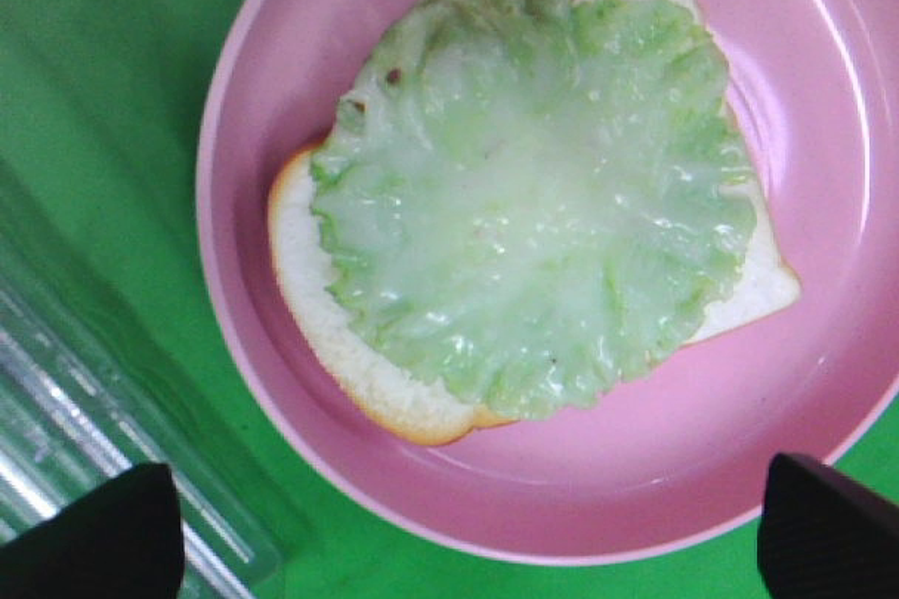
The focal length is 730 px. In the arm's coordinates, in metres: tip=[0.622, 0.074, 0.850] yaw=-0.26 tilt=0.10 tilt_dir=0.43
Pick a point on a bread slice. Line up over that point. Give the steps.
Bread slice: at (422, 413)
Where the gripper would land: (440, 336)
Offset right in the image ≈ -0.005 m
Offset up in the image ≈ -0.025 m
Image right, in the arm's axes = (cos(yaw), sin(yaw)) = (cos(-0.26), sin(-0.26)) = (0.966, -0.257)
Image up, in the arm's axes = (-sin(yaw), cos(yaw)) = (0.257, 0.966)
Move = offset right × image right + offset up × image up = -0.005 × (0.966, -0.257) + (-0.025) × (0.257, 0.966) = (-0.011, -0.023) m
Target = tip + move = (0.622, 0.074) + (-0.011, -0.023) = (0.611, 0.051) m
Distance to move = √((-0.011)² + (-0.023)²) = 0.025 m
Lined up before the move (within 0.02 m)? 0.025 ≥ 0.02, so no
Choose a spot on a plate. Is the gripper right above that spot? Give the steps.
Plate: at (652, 472)
Where the gripper would land: (440, 336)
Offset right in the image ≈ 0.072 m
Offset up in the image ≈ -0.053 m
Image right, in the arm's axes = (cos(yaw), sin(yaw)) = (cos(-0.26), sin(-0.26)) = (0.966, -0.257)
Image up, in the arm's axes = (-sin(yaw), cos(yaw)) = (0.257, 0.966)
Move = offset right × image right + offset up × image up = 0.072 × (0.966, -0.257) + (-0.053) × (0.257, 0.966) = (0.056, -0.070) m
Target = tip + move = (0.622, 0.074) + (0.056, -0.070) = (0.678, 0.004) m
Distance to move = √(0.056² + (-0.070)²) = 0.090 m
Lined up (within 0.02 m)? 0.090 ≥ 0.02, so no
